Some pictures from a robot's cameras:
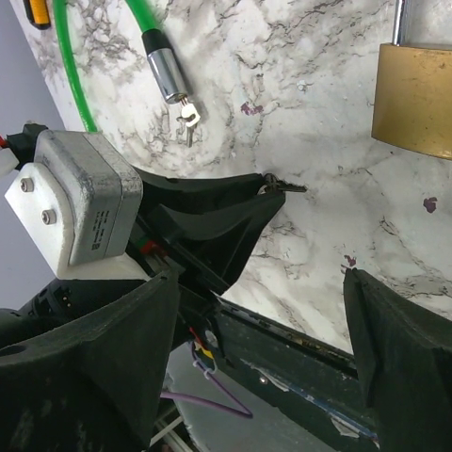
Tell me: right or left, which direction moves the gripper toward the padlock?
Right.
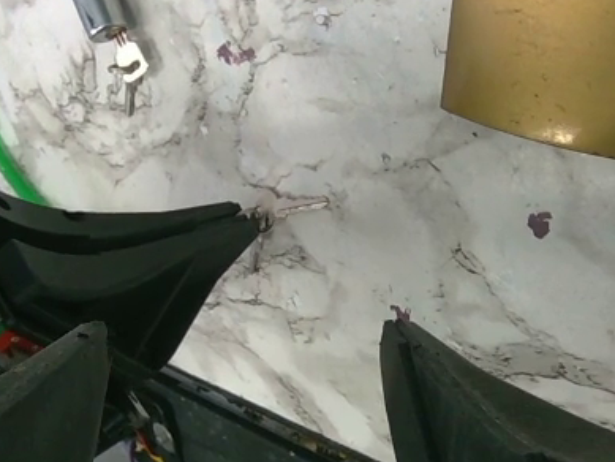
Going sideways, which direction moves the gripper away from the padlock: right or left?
Left.
